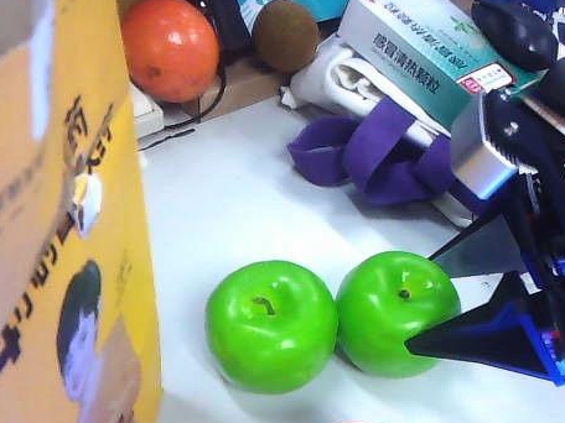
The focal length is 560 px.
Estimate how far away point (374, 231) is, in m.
0.465
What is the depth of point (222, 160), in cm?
48.5
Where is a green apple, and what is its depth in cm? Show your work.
Position in the image: (398, 294)
Edges: (366, 372), (419, 256)
Size in the image = √((419 - 366)² + (372 - 256)²) = 128 px
Real size ≈ 8.1 cm
Distance from the camera = focal length · real size / size in the image = 560 · 8.1 / 128 = 35.4 cm
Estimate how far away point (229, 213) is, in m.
0.448
